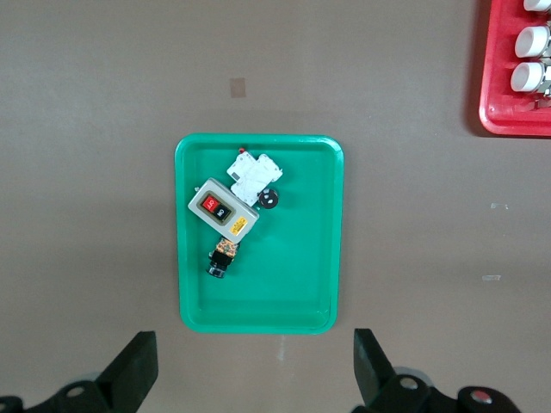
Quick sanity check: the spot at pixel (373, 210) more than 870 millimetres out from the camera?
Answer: nope
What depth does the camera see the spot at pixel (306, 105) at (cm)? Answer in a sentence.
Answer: Relative to the camera, the spot at pixel (306, 105) sits at a depth of 53.0 centimetres.
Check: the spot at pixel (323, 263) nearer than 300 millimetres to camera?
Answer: nope
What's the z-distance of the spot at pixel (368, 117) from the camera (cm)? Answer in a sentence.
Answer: The spot at pixel (368, 117) has a depth from the camera of 53.3 centimetres.
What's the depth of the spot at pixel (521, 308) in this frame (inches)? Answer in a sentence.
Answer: The spot at pixel (521, 308) has a depth from the camera of 23.2 inches.
